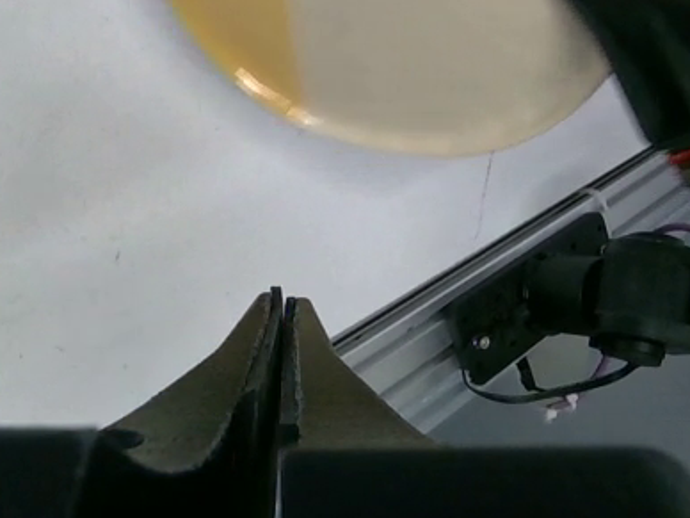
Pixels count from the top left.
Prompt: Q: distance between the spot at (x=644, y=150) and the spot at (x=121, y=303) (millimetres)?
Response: 537 millimetres.

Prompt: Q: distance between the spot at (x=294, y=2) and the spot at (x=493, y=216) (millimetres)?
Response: 309 millimetres.

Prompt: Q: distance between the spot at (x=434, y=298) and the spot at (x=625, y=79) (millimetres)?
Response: 283 millimetres.

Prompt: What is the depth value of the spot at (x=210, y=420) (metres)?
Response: 0.082 metres.

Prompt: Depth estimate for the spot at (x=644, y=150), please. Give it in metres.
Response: 0.697 metres.

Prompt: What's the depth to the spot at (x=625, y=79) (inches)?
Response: 10.6 inches.

